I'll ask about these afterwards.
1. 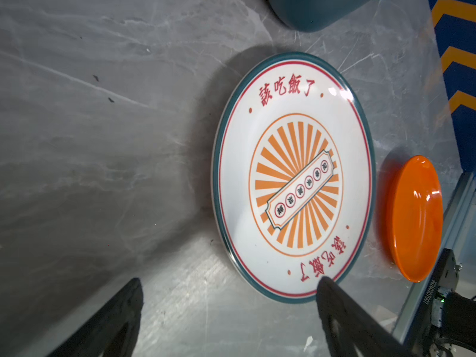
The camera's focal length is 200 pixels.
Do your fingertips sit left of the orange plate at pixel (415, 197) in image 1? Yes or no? yes
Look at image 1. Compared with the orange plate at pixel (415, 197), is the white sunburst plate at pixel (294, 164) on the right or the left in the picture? left
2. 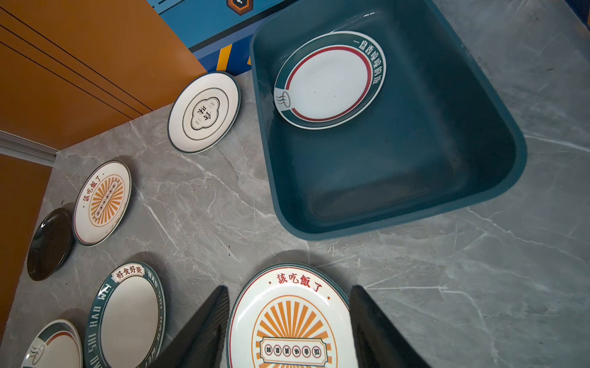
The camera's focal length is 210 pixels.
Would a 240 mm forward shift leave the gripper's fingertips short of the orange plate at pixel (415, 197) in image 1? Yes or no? no
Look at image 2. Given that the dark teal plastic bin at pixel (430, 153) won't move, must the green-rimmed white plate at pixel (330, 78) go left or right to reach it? right
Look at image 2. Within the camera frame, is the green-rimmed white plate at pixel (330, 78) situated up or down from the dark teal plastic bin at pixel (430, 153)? up
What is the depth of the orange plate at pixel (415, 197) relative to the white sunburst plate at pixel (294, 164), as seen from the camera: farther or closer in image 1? farther
